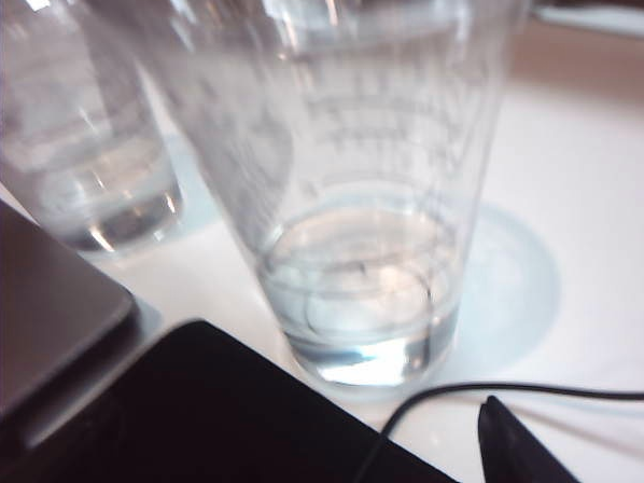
how far left or right do the fingers have to go to be in line with the cup near x=85, y=162
(in centimeters) Use signs: + is right. -> -10.8
I'd like the distance from the camera to the cup near x=85, y=162. (in centimeters) -> 21.3
